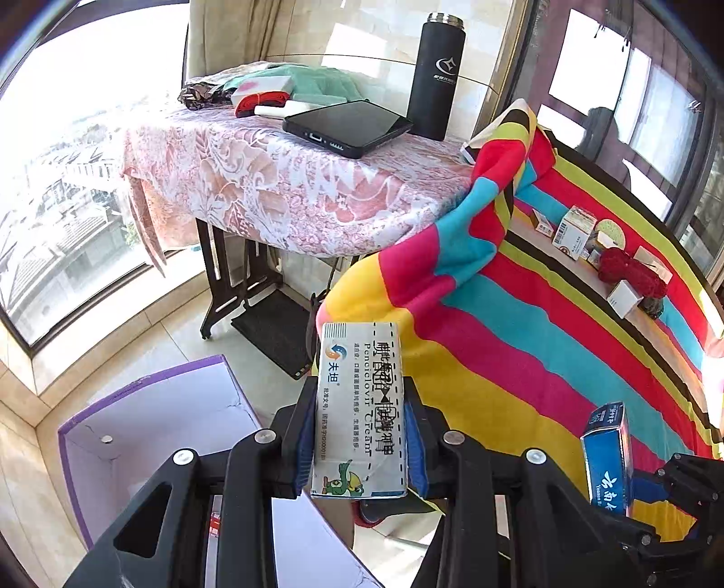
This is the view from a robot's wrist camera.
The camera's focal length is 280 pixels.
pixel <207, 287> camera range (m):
0.991
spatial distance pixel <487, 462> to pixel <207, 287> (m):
1.135
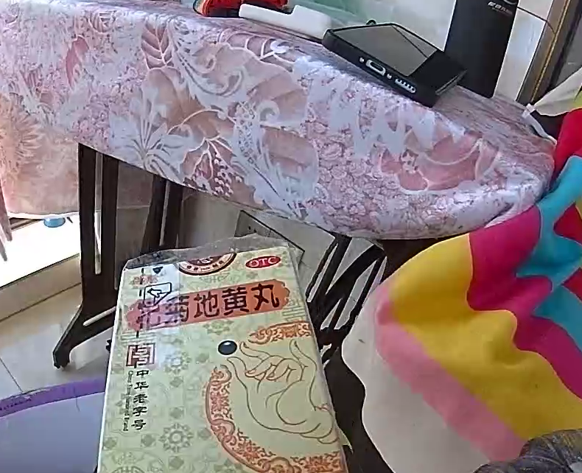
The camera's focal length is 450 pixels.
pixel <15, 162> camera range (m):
0.723
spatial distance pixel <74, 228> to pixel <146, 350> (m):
1.095
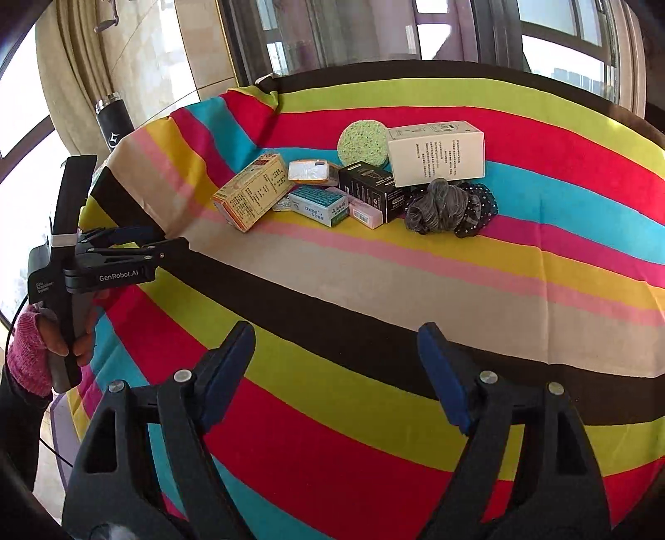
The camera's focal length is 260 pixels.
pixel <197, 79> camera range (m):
0.349
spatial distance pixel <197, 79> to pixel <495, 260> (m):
0.579
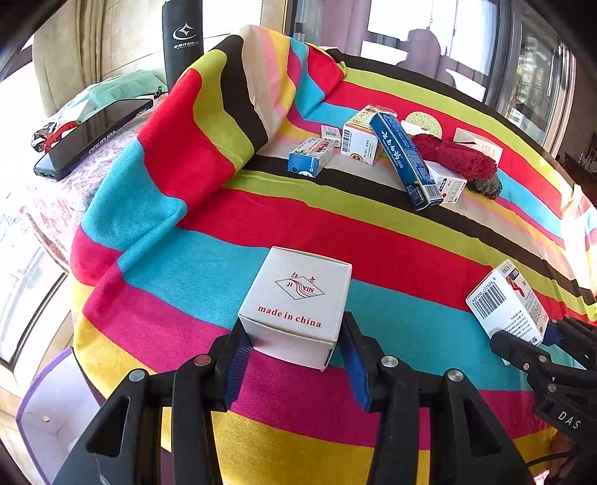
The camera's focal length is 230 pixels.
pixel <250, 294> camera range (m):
0.099
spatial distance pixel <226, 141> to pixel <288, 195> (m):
0.079
